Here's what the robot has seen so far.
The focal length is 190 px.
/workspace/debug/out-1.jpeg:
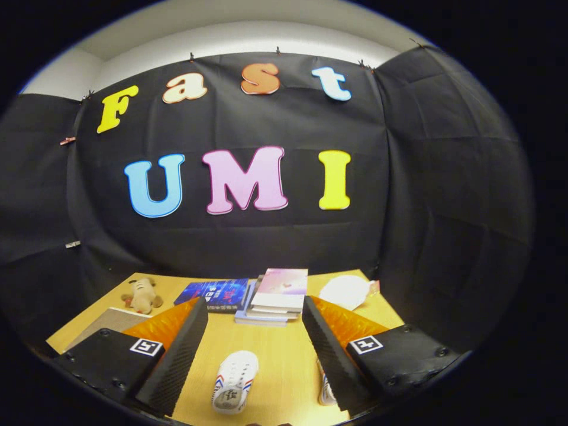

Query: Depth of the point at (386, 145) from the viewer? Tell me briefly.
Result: Looks like 90.5cm.
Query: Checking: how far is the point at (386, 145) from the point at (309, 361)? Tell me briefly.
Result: Estimated: 112.1cm.
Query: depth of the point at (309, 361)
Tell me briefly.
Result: Somewhere near 33.7cm.
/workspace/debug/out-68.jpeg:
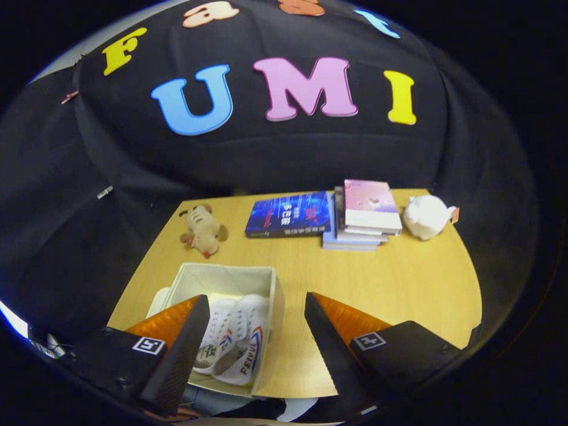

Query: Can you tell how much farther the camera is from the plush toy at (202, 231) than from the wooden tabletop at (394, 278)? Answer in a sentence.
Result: My estimate is 15.5cm.
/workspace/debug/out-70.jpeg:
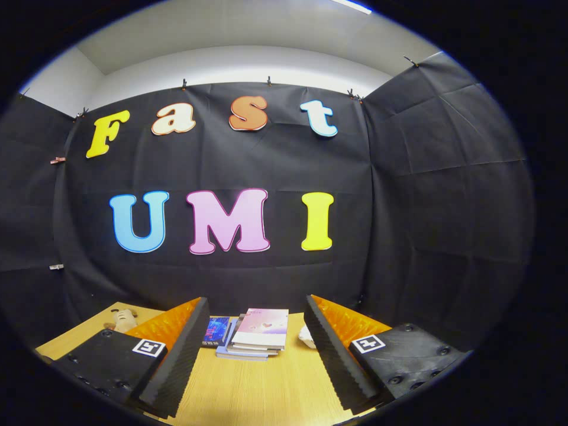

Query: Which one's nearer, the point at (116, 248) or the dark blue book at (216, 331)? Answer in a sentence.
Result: The dark blue book at (216, 331) sits closer.
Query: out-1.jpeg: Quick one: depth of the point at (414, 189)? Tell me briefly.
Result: Looks like 79.8cm.
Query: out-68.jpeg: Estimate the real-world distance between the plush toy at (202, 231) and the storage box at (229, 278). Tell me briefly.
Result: approx 27.8cm
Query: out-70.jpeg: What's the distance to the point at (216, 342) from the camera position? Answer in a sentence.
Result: I'd say 44.7cm.
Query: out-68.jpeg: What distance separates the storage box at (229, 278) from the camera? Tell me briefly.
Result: Approximately 36.4cm.
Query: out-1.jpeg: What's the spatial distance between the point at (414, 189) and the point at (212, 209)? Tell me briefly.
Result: Approximately 97.3cm.
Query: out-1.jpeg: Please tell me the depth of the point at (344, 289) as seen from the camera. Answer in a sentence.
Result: The depth is 53.8cm.
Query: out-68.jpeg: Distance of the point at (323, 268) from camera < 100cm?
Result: yep
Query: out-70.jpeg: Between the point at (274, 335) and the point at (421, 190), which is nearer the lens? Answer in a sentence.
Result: The nearer one is the point at (274, 335).
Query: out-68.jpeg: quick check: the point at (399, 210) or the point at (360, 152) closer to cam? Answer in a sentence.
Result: The nearer one is the point at (399, 210).
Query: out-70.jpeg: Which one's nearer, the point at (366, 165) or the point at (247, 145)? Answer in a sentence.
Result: The point at (247, 145) is closer to the camera.
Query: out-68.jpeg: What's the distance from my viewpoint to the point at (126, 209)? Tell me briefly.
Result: About 82.7cm.
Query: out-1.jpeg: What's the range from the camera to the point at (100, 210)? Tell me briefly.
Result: About 72.5cm from the camera.
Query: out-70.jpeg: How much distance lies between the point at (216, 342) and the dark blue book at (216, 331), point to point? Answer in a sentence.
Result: It comes to 6.0cm.
